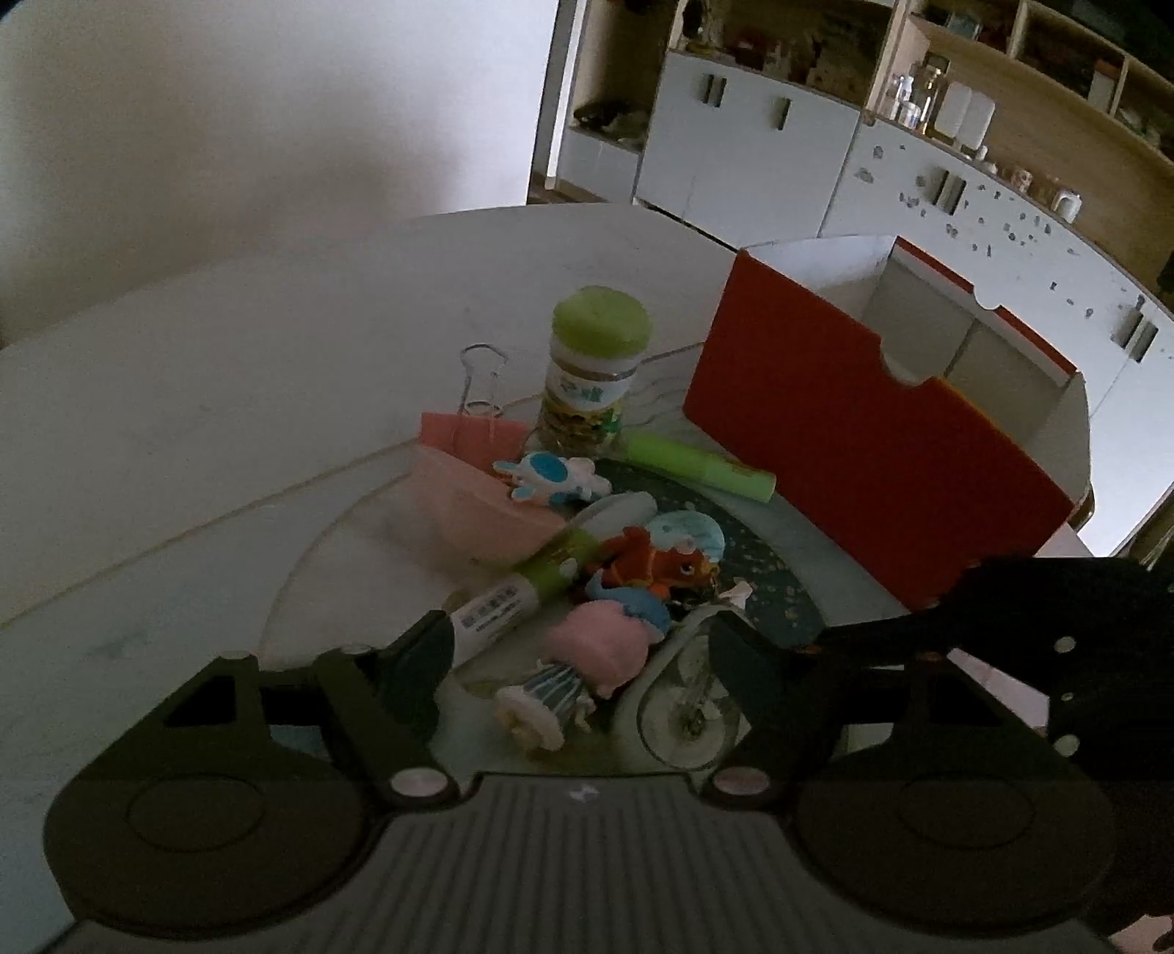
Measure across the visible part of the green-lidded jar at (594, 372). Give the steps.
Physical span ~ 3.9 cm
Opposite edges: (549, 366), (632, 378)
Span in pixels = sqrt((632 - 549)**2 + (378 - 366)**2) = 84 px
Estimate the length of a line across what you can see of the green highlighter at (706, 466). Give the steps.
Physical span ~ 8.5 cm
Opposite edges: (620, 441), (774, 487)
Span in pixels = sqrt((774 - 620)**2 + (487 - 441)**2) = 161 px
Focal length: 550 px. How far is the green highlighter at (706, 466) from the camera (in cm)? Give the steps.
Distance from the camera = focal length * physical span / span in pixels = 550 * 8.5 / 161 = 29.0 cm
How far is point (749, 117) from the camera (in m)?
1.777
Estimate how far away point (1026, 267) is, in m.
1.225
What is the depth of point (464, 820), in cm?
5.1
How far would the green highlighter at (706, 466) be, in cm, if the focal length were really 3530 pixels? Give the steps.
Distance from the camera = focal length * physical span / span in pixels = 3530 * 8.5 / 161 = 186.4 cm
